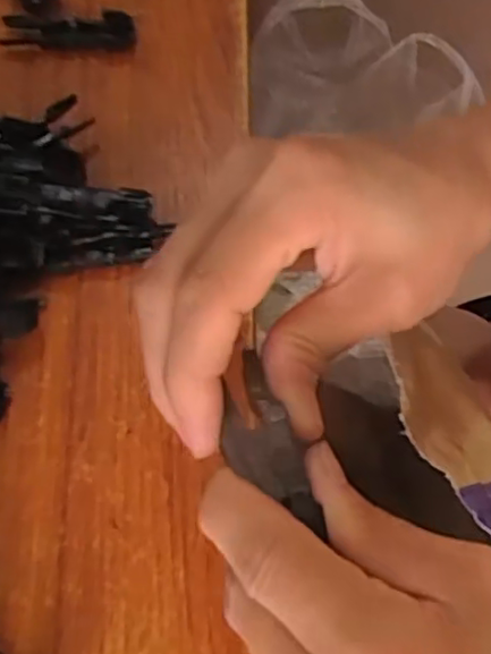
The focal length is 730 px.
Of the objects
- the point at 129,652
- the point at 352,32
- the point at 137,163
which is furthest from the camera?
the point at 352,32

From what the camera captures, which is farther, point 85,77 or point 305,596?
point 85,77

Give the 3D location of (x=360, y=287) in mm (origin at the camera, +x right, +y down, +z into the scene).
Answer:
(31, -11, 195)

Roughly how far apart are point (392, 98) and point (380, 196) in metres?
0.71

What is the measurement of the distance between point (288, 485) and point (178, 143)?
16.9 centimetres

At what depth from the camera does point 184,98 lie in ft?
1.02

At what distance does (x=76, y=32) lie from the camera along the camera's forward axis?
1.029 feet

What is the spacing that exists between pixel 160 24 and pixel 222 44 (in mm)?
31

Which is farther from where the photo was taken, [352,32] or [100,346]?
[352,32]

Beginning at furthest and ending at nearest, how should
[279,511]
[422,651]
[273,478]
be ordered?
[273,478] > [279,511] > [422,651]

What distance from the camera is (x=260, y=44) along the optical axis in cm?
75.7

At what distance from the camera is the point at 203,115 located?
308 mm

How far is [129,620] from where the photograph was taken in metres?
0.24

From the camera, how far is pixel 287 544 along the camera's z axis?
15.8 centimetres

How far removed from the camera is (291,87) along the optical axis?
2.650ft

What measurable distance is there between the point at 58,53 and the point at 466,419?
0.770 ft

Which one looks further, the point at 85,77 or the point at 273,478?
the point at 85,77

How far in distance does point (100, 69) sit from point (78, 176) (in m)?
0.06

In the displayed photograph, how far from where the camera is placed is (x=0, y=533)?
24.9cm

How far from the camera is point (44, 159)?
289 mm

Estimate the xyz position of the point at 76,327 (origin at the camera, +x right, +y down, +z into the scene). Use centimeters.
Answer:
(-6.2, 0.0, 27.4)

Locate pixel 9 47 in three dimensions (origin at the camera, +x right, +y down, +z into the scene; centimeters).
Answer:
(-10.1, -12.1, 31.5)

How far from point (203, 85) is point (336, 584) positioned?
9.07 inches
